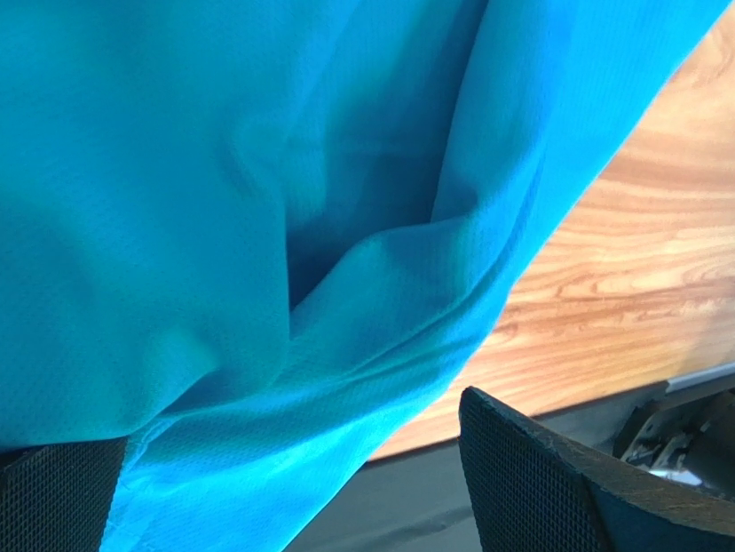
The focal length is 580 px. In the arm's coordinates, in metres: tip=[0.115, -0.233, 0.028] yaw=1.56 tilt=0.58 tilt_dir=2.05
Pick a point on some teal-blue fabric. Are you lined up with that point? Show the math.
Teal-blue fabric: at (162, 220)
Spot straight below the gripper: (285, 393)
Error right in the image: about -0.024 m
Error up in the image: about 0.051 m
Image right, in the arm's axes = (cos(yaw), sin(yaw)) = (cos(1.56), sin(1.56)) = (0.011, 1.000)
Image up, in the arm's axes = (-sin(yaw), cos(yaw)) = (-1.000, 0.011)
Move = error right * image right + error up * image up = -0.024 * (0.011, 1.000) + 0.051 * (-1.000, 0.011) = (-0.051, -0.023) m
Goal = tip + move = (0.115, -0.233) + (-0.051, -0.023) = (0.064, -0.256) m
Distance to move = sqrt((-0.051)^2 + (-0.023)^2) = 0.056 m
Lined up (within 0.02 m)? 0.056 >= 0.02, so no
